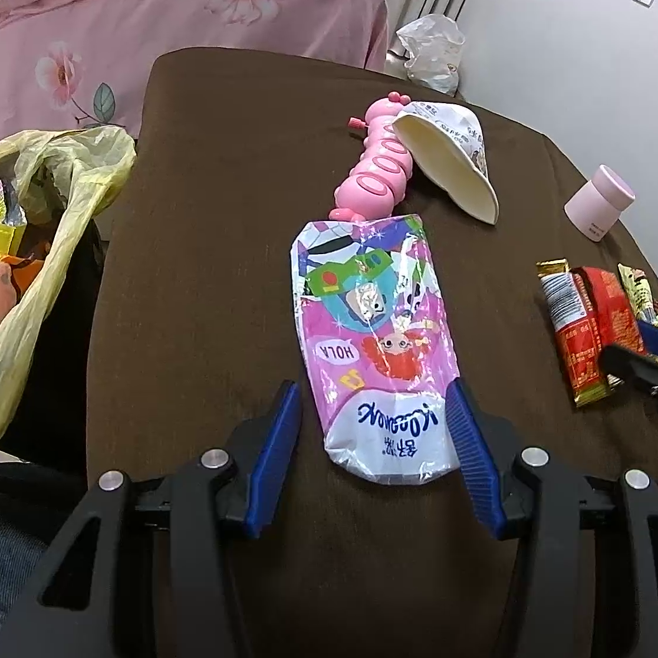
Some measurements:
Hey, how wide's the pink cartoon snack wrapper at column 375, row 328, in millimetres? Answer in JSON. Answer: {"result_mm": 57}
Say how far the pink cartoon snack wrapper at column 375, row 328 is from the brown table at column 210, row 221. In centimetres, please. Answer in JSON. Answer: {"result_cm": 9.7}
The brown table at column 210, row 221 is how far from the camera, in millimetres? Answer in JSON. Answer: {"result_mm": 160}
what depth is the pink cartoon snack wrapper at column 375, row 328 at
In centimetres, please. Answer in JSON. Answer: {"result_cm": 13.3}
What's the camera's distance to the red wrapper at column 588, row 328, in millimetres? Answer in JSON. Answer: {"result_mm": 177}
